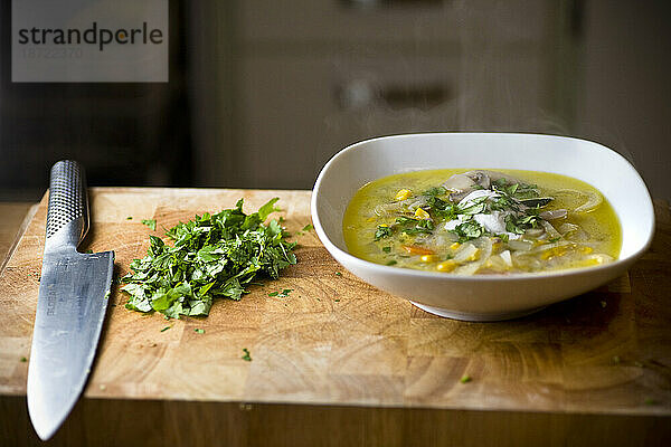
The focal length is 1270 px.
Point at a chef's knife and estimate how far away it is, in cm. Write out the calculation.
Location: (66, 305)
Endpoints: (48, 437), (77, 164)
Size in the image = sqrt((77 - 48)^2 + (437 - 164)^2) = 275 px
Real size ≈ 15.4 cm
Distance = focal length * real size / size in the image = 1270 * 15.4 / 275 = 71.1 cm
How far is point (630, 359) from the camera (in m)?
0.68
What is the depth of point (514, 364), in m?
0.67
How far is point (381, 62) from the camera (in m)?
0.99
